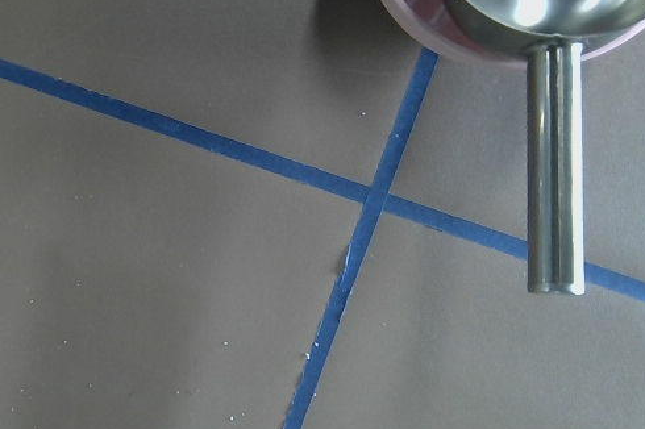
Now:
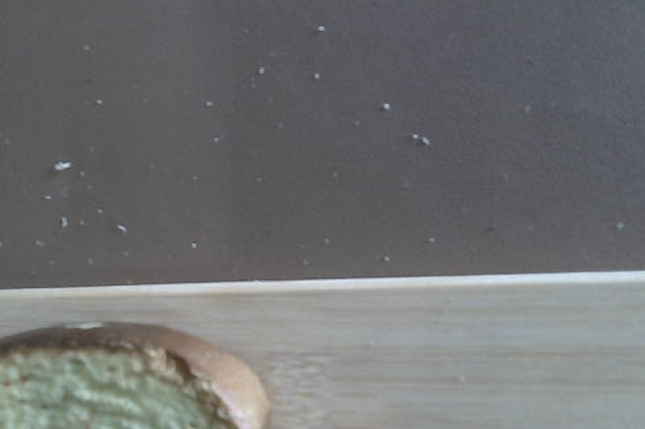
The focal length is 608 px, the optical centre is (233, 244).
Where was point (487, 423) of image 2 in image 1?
out of view
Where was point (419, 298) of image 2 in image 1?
out of view
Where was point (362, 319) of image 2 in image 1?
out of view
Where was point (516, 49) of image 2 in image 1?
out of view
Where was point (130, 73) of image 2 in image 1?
out of view
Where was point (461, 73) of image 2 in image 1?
out of view
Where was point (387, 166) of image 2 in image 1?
out of view
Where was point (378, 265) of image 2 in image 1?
out of view
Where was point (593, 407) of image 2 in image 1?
out of view
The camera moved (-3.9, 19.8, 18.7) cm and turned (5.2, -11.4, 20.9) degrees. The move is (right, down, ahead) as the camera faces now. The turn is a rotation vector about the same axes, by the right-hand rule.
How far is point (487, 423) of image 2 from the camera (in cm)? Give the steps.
Match in image 1: out of view, so can't triangulate
Depth ≈ 14.3 cm
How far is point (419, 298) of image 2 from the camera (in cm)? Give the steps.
Match in image 1: out of view, so can't triangulate
Depth ≈ 14.6 cm
